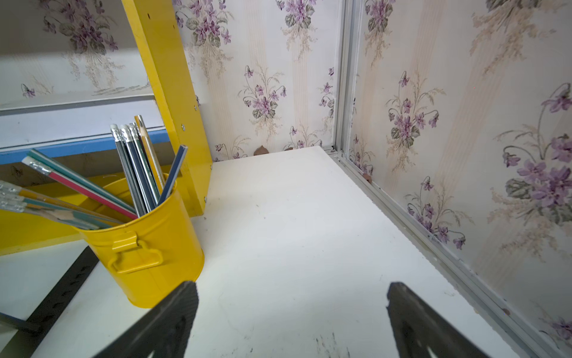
Question: Does the end effector need a leftward or rightward shift to align with the yellow pencil cup at pixel (149,247)? Reply in plain English.
Answer: Looks like left.

Question: The yellow pencil cup at pixel (149,247): how far in front of the fingers, along the direction the hand points? Reply in plain English.
Answer: Roughly 8.0 centimetres ahead of the tips.

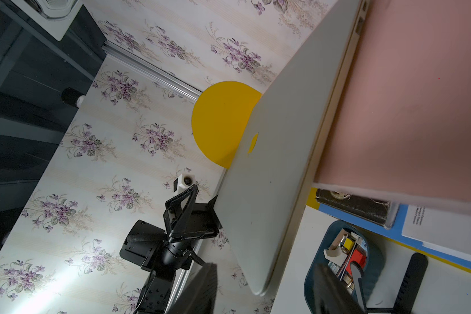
Question: Does the end effector need a leftward or rightward shift to align with the laptop lid at pixel (276,172)? Reply in plain English.
Answer: Looks like right.

Question: The laptop lid at pixel (276,172): how far in front of the fingers, along the direction the hand points? Reply in plain English.
Answer: Roughly 6.6 centimetres ahead of the tips.

